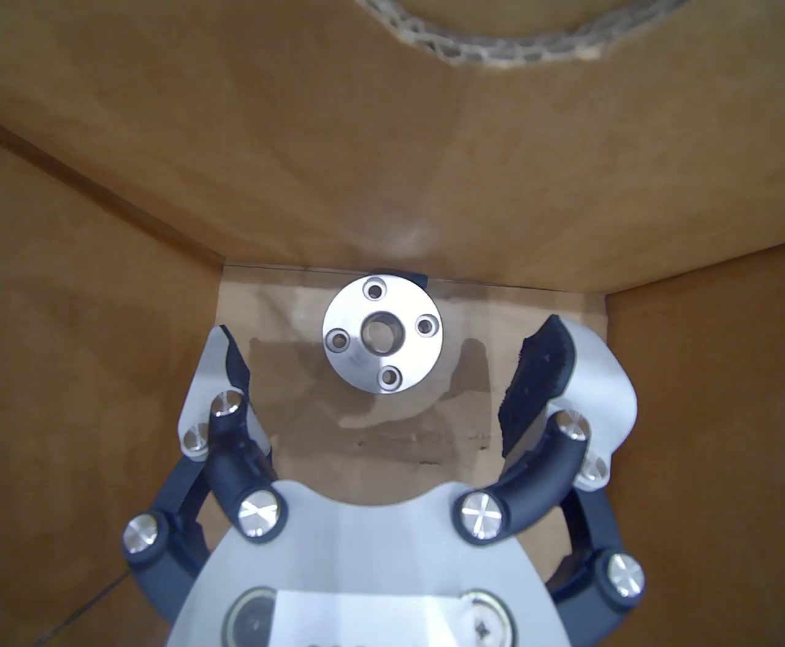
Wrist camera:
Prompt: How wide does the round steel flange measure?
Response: 5.7 cm

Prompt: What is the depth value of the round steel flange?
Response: 15.8 cm

